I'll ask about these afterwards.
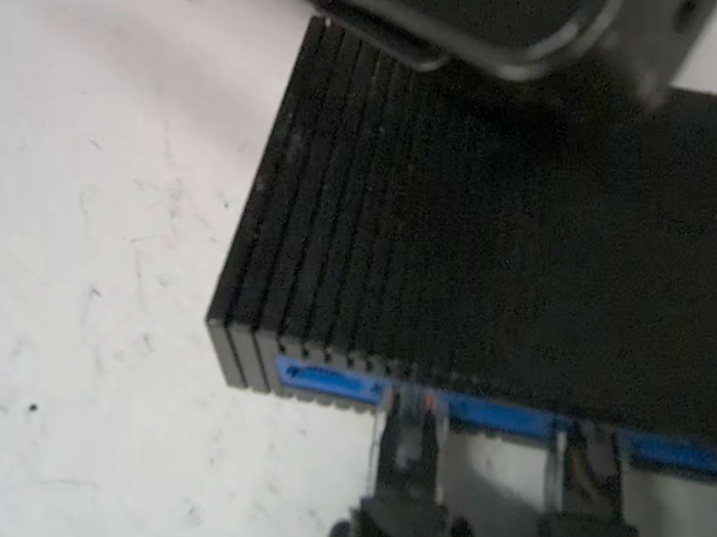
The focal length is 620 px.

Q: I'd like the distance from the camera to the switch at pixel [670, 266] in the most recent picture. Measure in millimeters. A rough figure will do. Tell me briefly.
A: About 110 mm from the camera.
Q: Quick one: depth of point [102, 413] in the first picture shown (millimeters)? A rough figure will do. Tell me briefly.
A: 120 mm from the camera.
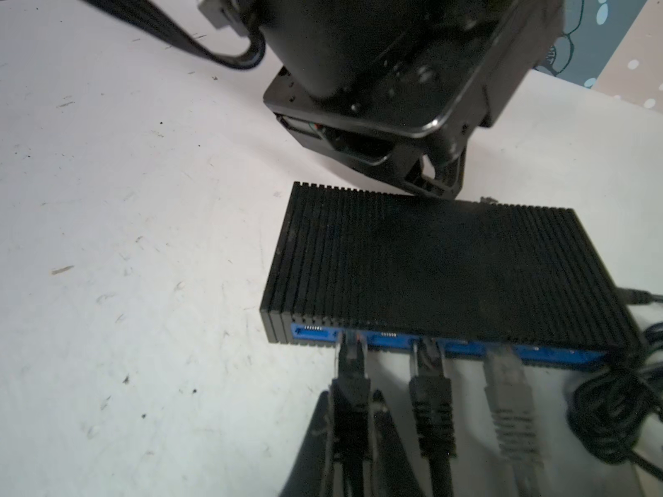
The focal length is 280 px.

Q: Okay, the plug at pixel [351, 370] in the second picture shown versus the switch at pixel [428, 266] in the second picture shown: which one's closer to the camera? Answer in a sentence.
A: I'd say the plug.
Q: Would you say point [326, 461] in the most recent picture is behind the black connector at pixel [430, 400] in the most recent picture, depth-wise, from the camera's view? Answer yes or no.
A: No
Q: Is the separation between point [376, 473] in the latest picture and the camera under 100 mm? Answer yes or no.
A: Yes
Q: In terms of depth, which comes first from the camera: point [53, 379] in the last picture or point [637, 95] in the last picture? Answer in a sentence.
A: Point [53, 379] in the last picture is closest.
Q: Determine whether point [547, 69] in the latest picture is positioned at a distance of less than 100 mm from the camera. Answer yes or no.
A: No
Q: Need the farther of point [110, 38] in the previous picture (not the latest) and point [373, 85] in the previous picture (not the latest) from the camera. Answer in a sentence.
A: Point [110, 38] in the previous picture (not the latest) sits farther back.
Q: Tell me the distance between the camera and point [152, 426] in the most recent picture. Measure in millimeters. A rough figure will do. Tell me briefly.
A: 104 mm.
